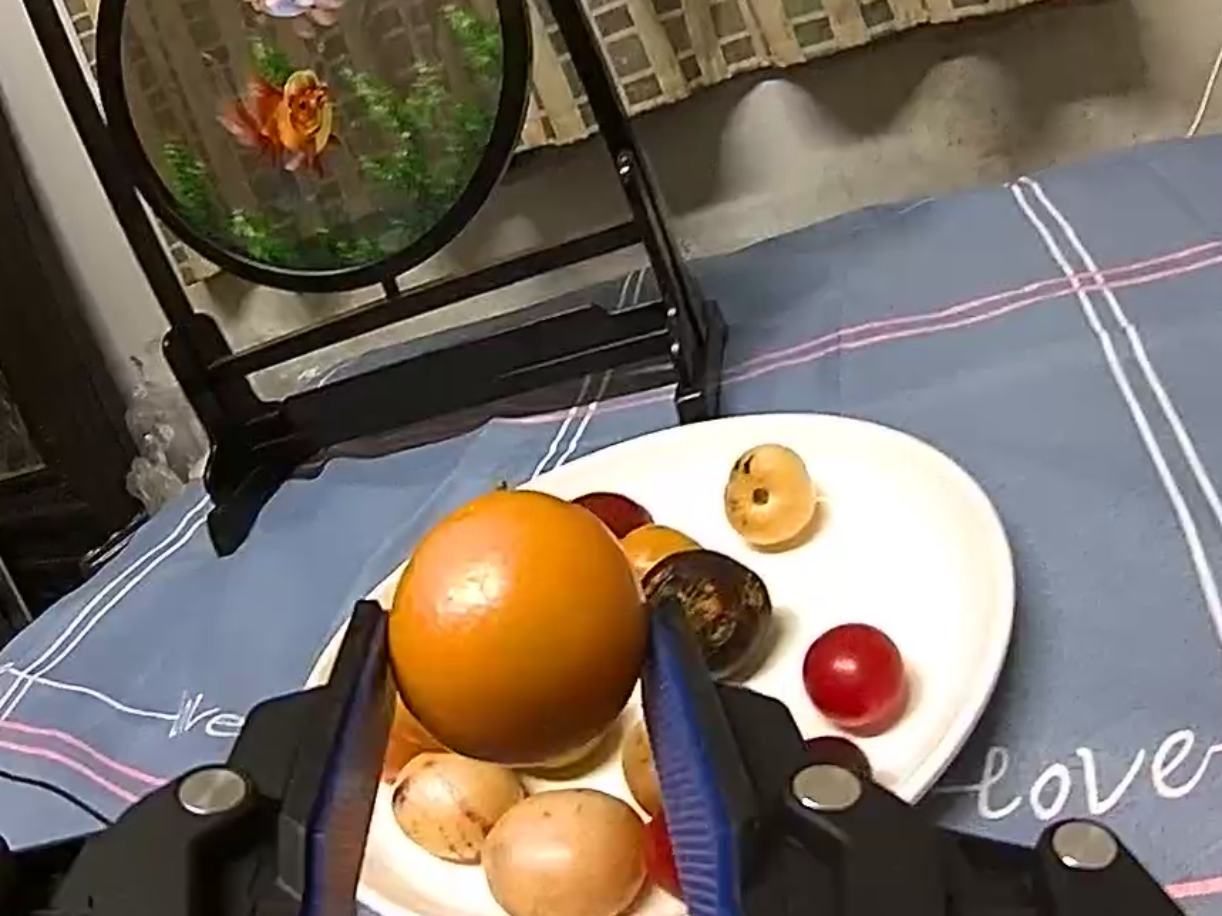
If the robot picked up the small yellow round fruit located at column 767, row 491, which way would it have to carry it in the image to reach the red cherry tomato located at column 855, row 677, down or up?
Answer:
down
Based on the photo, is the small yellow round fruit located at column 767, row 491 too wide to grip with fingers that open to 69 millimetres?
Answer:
no
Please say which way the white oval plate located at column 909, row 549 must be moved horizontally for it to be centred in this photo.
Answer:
left
